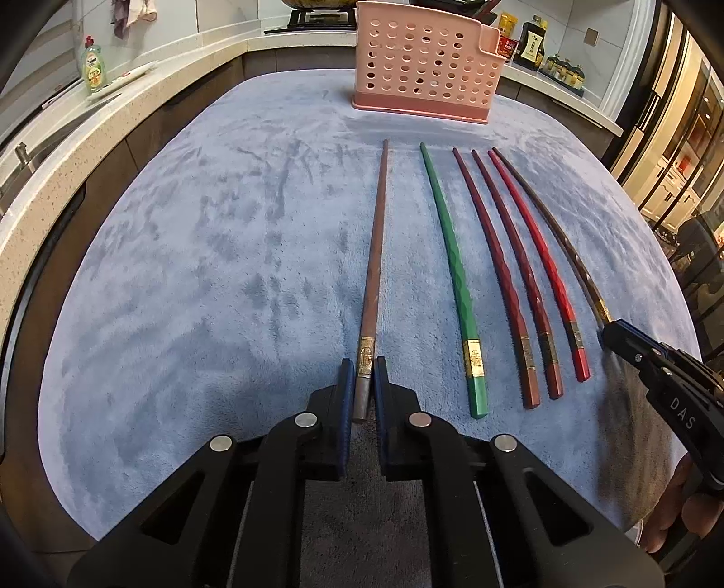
Query: Please report the distance between the lens and the perforated plastic holder at pixel (426, 64). A rough figure will do. Reply in plain English.
Result: Roughly 23 cm from the viewpoint.
Query: Give me the range from the camera to the surface at (265, 174). A rough figure will do. Reply in plain English.
Result: Its depth is about 20 cm.
Query: Distance from the surface at (331, 116) to the perforated plastic holder at pixel (426, 64)? A rough figure will do. Reply in plain English.
Result: 13 cm
Query: From the camera, how far is the plush grey-blue cloth at pixel (226, 253)? A rough figure will do. Reply in plain English.
Result: Approximately 16 cm.
Query: What is the depth value of the surface at (331, 116)? A rough figure will do. Reply in plain English.
Result: Approximately 27 cm.
Query: Please verify whether the lens is less than 10 cm from the surface at (529, 157). Write 1 for yes and 0 for no.
Result: 0
